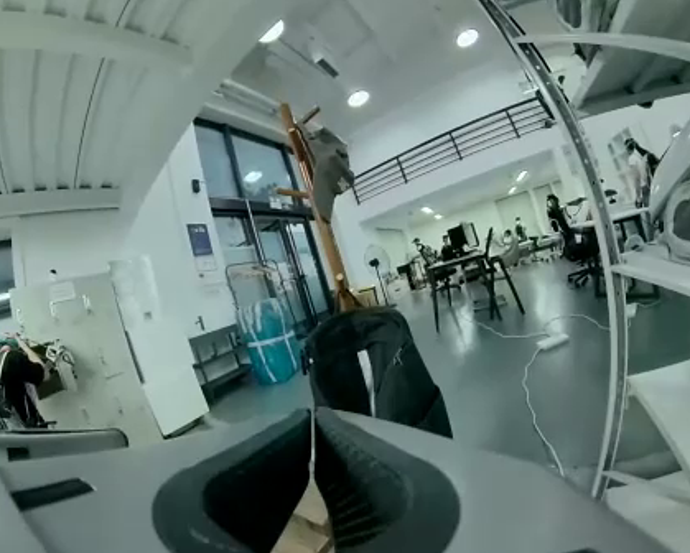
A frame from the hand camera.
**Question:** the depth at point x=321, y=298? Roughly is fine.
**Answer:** It's 5.4 metres away.

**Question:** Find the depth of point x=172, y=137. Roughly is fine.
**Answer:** The depth is 1.6 metres.

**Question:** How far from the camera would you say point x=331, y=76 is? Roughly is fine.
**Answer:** Estimated at 4.2 metres.

